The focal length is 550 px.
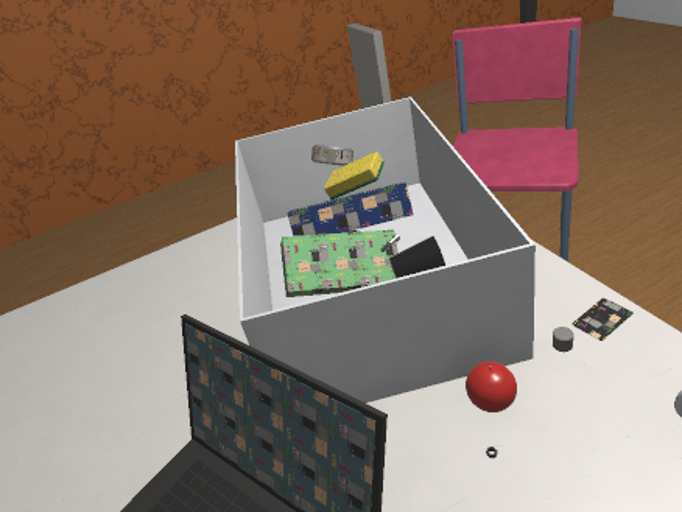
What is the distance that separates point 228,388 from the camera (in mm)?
739

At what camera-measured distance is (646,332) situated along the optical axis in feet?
2.805

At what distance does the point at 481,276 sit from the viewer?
0.742 meters

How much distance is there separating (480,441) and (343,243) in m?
0.370

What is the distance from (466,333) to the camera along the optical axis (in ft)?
2.622

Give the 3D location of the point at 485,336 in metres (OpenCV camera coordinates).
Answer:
(0.210, 0.118, 0.810)

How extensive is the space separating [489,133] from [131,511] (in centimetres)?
180.7

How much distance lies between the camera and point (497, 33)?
1.900 metres

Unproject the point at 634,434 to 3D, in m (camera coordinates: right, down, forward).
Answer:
(0.383, 0.233, 0.727)

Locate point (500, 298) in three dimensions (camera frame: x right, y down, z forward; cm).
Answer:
(22.2, 5.8, 77.0)

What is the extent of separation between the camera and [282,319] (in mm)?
726

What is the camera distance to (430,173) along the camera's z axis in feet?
3.924

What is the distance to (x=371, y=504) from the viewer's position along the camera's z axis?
2.033 ft

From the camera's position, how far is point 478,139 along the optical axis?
2.094 metres
